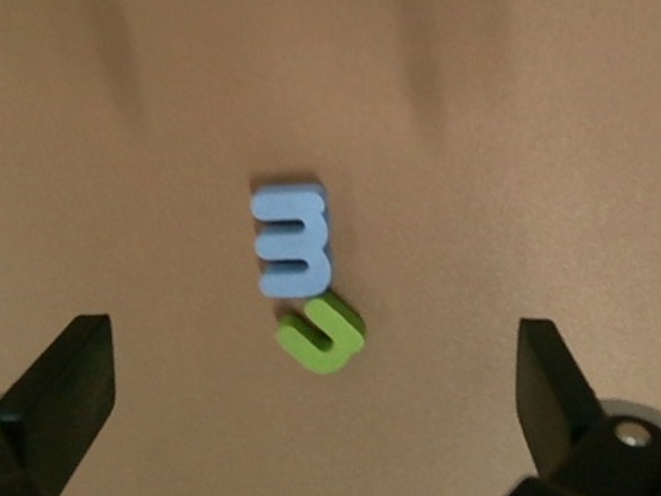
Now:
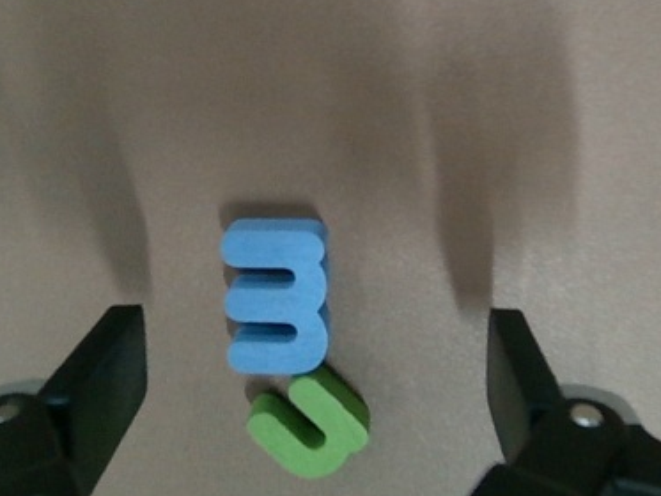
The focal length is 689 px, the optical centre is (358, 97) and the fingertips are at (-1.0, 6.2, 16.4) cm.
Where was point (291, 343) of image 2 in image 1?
[304, 274]
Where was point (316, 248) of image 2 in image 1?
[319, 205]
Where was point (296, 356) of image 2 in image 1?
[309, 284]
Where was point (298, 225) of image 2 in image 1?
[306, 189]
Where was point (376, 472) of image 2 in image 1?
[372, 369]
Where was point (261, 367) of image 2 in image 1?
[284, 292]
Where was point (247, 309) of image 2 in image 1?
[272, 250]
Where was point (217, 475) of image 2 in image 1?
[256, 376]
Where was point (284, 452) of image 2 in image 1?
[303, 354]
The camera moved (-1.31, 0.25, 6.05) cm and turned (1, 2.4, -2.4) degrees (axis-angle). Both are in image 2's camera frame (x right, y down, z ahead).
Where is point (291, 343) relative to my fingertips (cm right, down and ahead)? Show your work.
In image 1: (304, 274)
Lens distortion: small
With the camera's turn undone = (304, 274) rotated by (-1, -2.4, 2.4) degrees = (267, 285)
Disparity in y = 285 − 343 = -58 px
Pixels from centre = 285 − 97 = 188 px
Depth = (focal length × move down − pixels from centre × move ahead) ÷ disparity = (689 × 0.25 − 188 × 6.05) ÷ (-58) = (172.25 − 1137.4) ÷ (-58) = -965.15 ÷ (-58) = 16.6 cm
Right of the camera = (x − centre x) × depth ÷ focal length = (291 − 358) × 16.6 ÷ 689 = -1.6 cm
Down from the camera = (y − centre y) × depth ÷ focal length = (343 − 97) × 16.6 ÷ 689 = 5.9 cm
From the fingertips = (right, down, depth) − fingertips = (-1.6, 5.9, 16.6) − (-1.0, 6.2, 16.4) = (-0.6, -0.3, 0.2) cm
Between the fingers? yes
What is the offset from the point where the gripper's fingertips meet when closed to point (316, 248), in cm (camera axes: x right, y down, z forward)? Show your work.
In image 1: (319, 205)
Lens distortion: small
With the camera's turn undone = (319, 205) rotated by (-1, -2.4, 2.4) degrees = (285, 215)
Disparity in y = 215 − 248 = -33 px
Pixels from centre = 215 − 97 = 118 px
Depth = (focal length × move down − pixels from centre × move ahead) ÷ disparity = (689 × 0.25 − 118 × 6.05) ÷ (-33) = (172.25 − 713.9) ÷ (-33) = -541.65 ÷ (-33) = 16.4 cm
Right of the camera = (x − centre x) × depth ÷ focal length = (316 − 358) × 16.4 ÷ 689 = -1.0 cm
Down from the camera = (y − centre y) × depth ÷ focal length = (248 − 97) × 16.4 ÷ 689 = 3.6 cm
From the fingertips = (right, down, depth) − fingertips = (-1.0, 3.6, 16.4) − (-1.0, 6.2, 16.4) = (0.0, -2.6, 0.0) cm
Between the fingers? no
